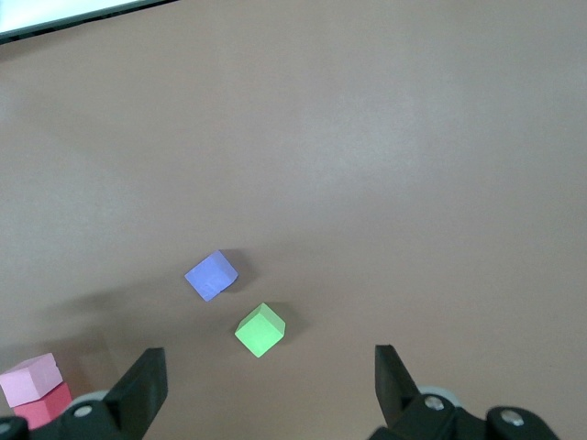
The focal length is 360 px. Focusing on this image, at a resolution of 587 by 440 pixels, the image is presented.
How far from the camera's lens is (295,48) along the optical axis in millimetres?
614

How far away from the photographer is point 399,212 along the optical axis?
63.3cm

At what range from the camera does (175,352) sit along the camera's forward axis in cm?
67.6

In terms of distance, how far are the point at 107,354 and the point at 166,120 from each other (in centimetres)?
46.2

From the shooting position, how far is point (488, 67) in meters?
0.602

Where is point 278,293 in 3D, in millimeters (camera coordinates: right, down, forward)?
(-32, 134, 656)

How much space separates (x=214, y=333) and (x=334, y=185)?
0.356 meters

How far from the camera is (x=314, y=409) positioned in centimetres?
67.5

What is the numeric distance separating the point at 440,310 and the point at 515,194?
24.4 centimetres

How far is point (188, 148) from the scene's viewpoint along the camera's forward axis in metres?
0.639

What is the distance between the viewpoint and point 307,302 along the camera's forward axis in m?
0.656

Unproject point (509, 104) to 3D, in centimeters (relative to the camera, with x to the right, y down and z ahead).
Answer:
(36.9, -20.1, 60.6)

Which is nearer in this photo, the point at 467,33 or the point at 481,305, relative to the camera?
the point at 467,33

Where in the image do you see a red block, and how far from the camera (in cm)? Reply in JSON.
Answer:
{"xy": [42, 405], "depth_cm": 62.6}

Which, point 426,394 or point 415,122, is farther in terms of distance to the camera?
point 415,122

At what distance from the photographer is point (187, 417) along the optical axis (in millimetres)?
688

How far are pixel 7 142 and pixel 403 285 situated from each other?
774 mm

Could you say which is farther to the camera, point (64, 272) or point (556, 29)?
point (64, 272)
